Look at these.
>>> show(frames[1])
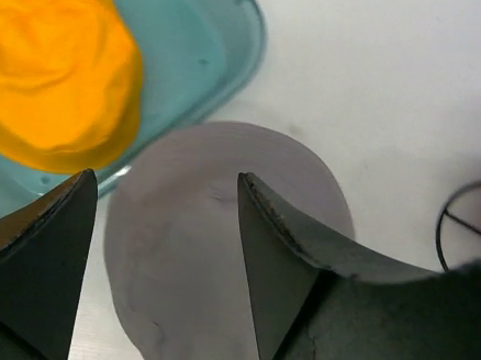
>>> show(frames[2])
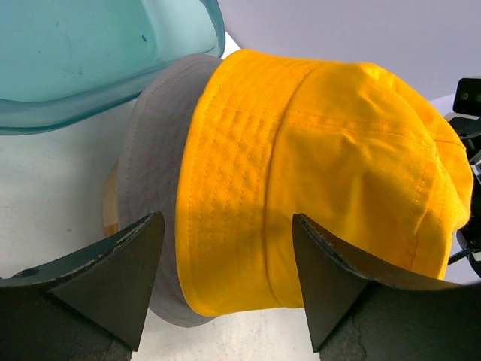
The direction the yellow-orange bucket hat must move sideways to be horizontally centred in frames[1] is right.
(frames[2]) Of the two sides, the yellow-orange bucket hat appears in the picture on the right.
